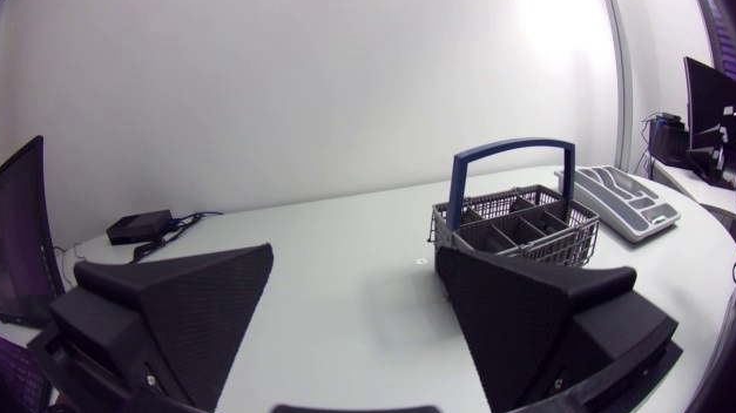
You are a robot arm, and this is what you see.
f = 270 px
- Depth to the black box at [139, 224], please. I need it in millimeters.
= 572
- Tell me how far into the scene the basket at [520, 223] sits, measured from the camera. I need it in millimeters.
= 345
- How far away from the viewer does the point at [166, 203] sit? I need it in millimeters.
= 710
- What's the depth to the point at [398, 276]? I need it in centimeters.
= 42.6
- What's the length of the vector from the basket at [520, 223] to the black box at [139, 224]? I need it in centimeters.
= 92.6
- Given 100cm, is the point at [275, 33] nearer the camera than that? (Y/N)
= Y
